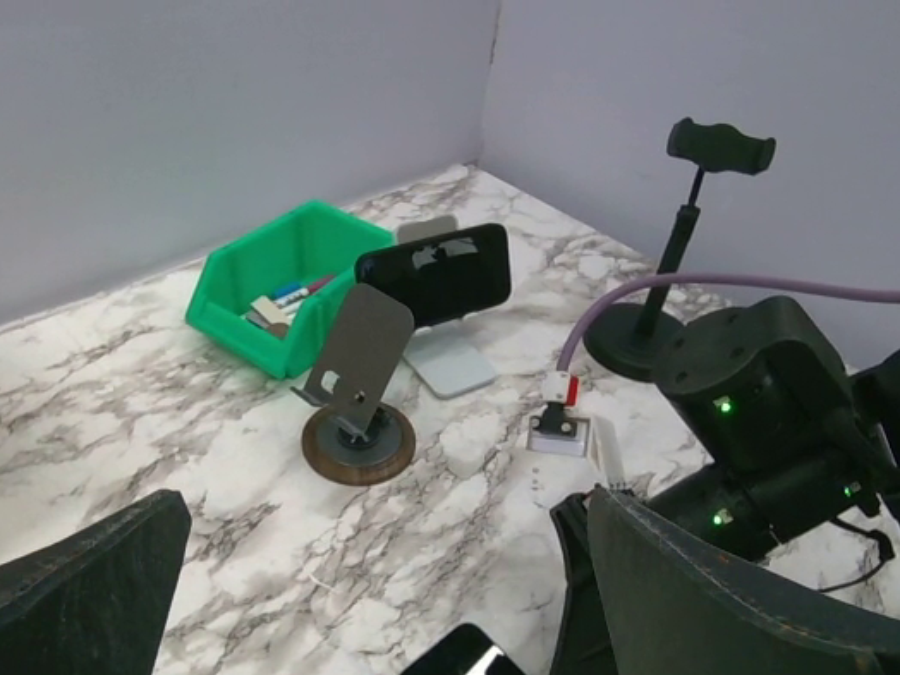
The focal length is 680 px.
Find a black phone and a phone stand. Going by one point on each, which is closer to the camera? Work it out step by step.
Black phone: at (449, 275), depth: about 59.2 cm
Phone stand: at (340, 456), depth: about 53.7 cm
Comparison: 53.7 < 59.2
Closer to the camera: phone stand
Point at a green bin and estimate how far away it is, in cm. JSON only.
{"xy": [315, 241], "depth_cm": 69.3}
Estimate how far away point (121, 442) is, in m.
0.542
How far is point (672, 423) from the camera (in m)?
0.608
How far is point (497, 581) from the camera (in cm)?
47.8
